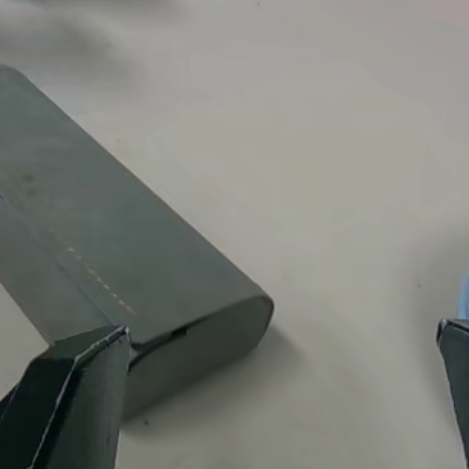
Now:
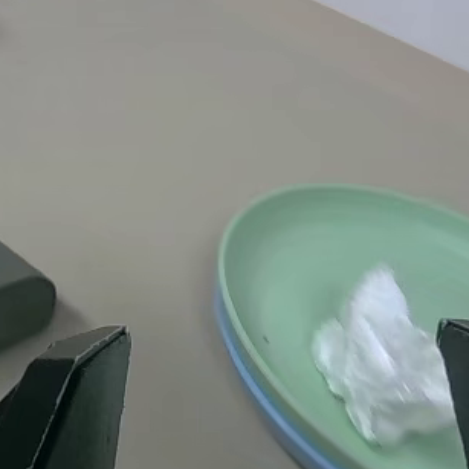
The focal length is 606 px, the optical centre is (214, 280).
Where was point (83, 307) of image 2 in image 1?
[289, 329]
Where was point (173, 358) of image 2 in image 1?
[396, 406]
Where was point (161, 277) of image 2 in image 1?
[373, 303]
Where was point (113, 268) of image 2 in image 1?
[321, 286]
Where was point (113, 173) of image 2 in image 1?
[309, 173]
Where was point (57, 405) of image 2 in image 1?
on the gripper
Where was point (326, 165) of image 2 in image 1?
out of view
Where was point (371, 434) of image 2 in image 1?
out of view
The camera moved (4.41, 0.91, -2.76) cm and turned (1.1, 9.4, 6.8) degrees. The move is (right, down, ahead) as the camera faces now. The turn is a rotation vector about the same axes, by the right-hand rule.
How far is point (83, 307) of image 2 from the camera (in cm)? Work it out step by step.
In image 1: (289, 329)
Lens distortion: small
With the camera's turn undone = (289, 329) rotated by (-1.1, -9.4, -6.8) degrees = (195, 337)
Shift in x = 195 − 83 = 112 px
Pixels from centre = 195 − 214 = -19 px
Depth = (focal length × move right − pixels from centre × move ahead) / shift = (606 × 4.41 − (-19) × (-2.76)) / 112 = (2672.46 − 52.44) / 112 = 2620.02 / 112 = 23.4 cm
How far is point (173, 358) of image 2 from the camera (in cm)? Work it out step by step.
In image 1: (396, 406)
Lens distortion: small
With the camera's turn undone = (396, 406) rotated by (-1.1, -9.4, -6.8) degrees = (306, 397)
Shift in x = 306 − 173 = 133 px
Pixels from centre = 306 − 214 = 92 px
Depth = (focal length × move right − pixels from centre × move ahead) / shift = (606 × 4.41 − 92 × (-2.76)) / 133 = (2672.46 − (-253.92)) / 133 = 2926.38 / 133 = 22.0 cm
